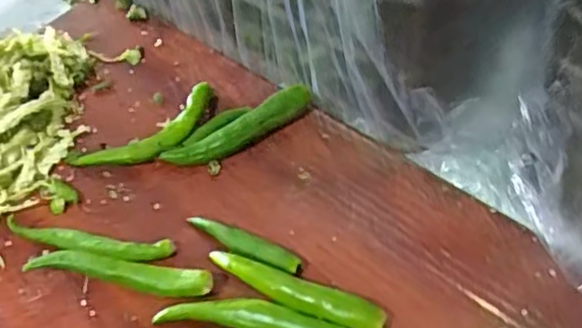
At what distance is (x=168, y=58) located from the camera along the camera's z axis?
2.103ft

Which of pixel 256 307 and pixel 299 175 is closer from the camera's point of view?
pixel 256 307

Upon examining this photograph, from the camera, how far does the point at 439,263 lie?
0.479 m

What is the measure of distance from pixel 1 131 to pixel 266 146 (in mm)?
228

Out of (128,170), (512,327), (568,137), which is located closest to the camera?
(568,137)

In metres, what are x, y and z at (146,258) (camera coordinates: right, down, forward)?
(-0.109, 0.071, 0.489)

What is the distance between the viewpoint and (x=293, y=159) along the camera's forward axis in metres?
0.541

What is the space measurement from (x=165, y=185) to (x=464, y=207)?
245 mm

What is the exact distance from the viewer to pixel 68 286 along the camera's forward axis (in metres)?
0.488

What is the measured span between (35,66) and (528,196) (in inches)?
17.45

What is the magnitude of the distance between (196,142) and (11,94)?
176 mm

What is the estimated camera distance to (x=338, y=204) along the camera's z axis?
51.7 centimetres

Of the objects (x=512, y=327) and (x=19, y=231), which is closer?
(x=512, y=327)

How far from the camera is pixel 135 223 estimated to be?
0.529 metres

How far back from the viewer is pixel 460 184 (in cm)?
51.7

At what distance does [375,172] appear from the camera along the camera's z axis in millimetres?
534

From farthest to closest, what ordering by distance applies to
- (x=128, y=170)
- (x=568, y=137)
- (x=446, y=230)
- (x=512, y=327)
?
1. (x=128, y=170)
2. (x=446, y=230)
3. (x=512, y=327)
4. (x=568, y=137)

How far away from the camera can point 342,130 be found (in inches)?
22.20

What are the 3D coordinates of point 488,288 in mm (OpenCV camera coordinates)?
(141, 88, 458)

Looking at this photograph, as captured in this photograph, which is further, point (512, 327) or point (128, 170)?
point (128, 170)

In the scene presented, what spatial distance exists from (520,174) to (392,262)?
0.380ft

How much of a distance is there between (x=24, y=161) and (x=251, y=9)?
23.7cm

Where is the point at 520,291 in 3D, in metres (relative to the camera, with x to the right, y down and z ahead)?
(0.161, 0.089, 0.451)
